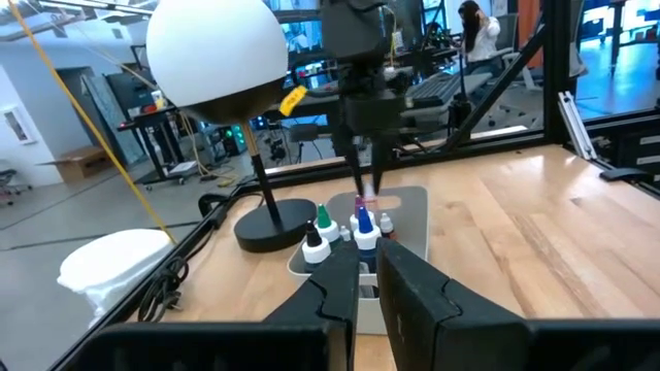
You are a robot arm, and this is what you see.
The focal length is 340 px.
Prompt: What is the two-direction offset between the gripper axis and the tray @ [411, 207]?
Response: The gripper should go 10.0 cm right and 12.9 cm down.

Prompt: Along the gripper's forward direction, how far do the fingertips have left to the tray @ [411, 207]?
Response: Something like 33.6 cm.

